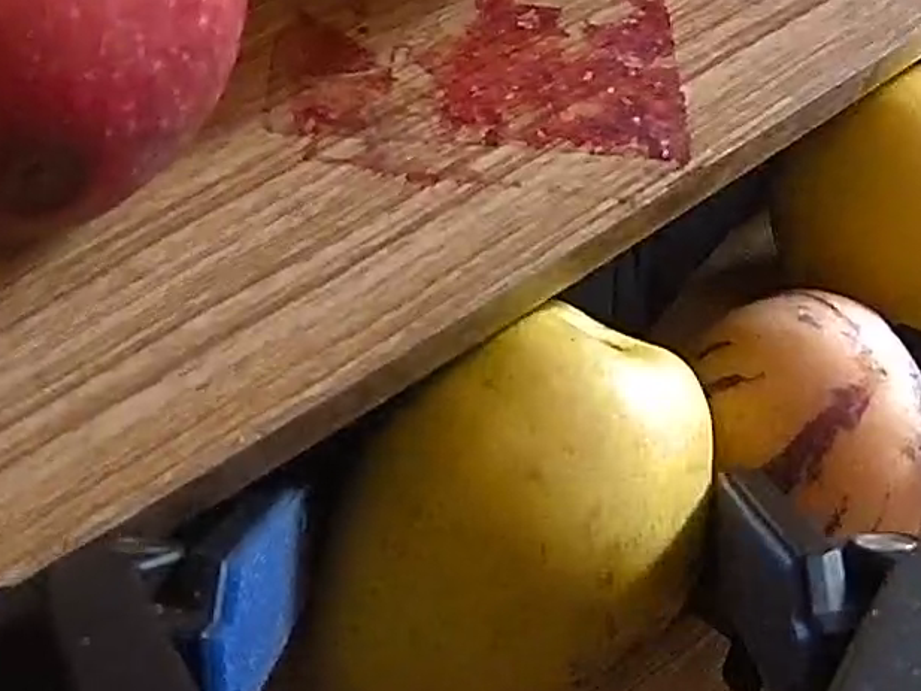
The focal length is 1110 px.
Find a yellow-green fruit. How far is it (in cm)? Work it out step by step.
Pixel: (515, 532)
Endpoints: (406, 400), (608, 665)
Size in pixels = sqrt((608 - 406)^2 + (665 - 400)^2) = 333 px
Physical size: about 4.4 cm
Depth = focal length * physical size / size in pixels = 1110 * 4.4 / 333 = 14.7 cm
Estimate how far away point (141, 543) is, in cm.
10.5
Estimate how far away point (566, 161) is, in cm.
15.4
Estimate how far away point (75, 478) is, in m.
0.119
